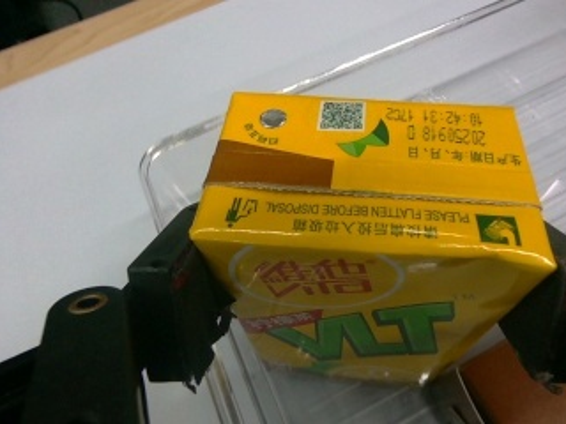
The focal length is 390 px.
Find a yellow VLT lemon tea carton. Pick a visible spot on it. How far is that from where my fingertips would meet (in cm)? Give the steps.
Where the fingertips would meet: pixel (351, 219), depth ≈ 11.2 cm
Yellow VLT lemon tea carton: pixel (370, 237), depth ≈ 7.2 cm
Forward = object depth - fingertip depth = 7.2 - 11.2 = -4.0 cm
Right of the fingertips ≈ 0.0 cm
Down from the fingertips ≈ 0.3 cm
Distance = sqrt(forward^2 + right^2 + down^2) = sqrt((-4.0)^2 + 0.0^2 + 0.3^2) = 4.0 cm
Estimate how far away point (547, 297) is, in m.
0.072
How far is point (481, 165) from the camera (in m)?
0.080
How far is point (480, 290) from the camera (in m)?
0.079
